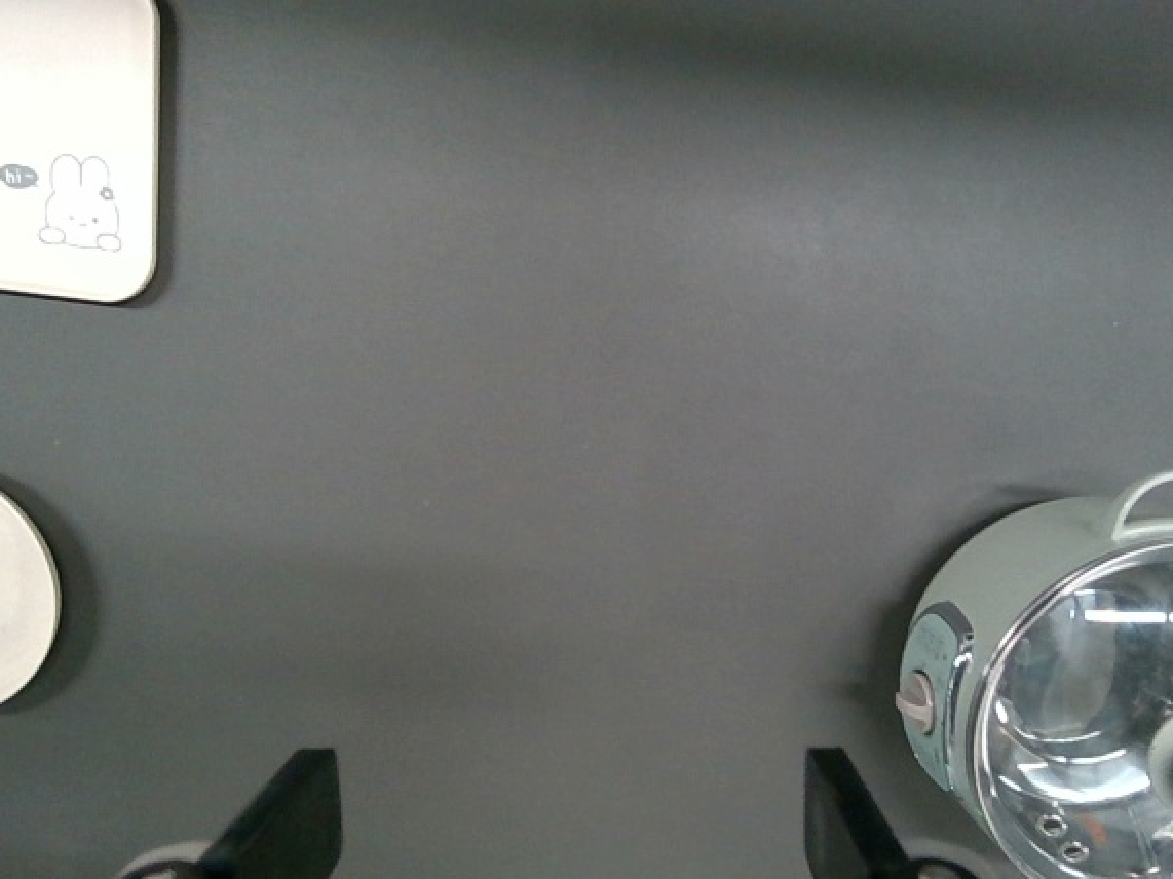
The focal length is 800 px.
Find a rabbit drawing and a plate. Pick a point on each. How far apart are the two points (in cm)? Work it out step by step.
Rabbit drawing: at (81, 210), depth ≈ 56.0 cm
Plate: at (3, 586), depth ≈ 60.7 cm
Difference in the image plane ≈ 28.8 cm
Depth difference = 60.7 − 56.0 = 4.7 cm
Distance = √(difference in the image plane² + depth difference²) = √(28.8² + 4.7²) = 29.2 cm
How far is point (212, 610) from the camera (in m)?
0.61
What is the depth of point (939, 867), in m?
0.11
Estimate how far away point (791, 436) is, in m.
0.57
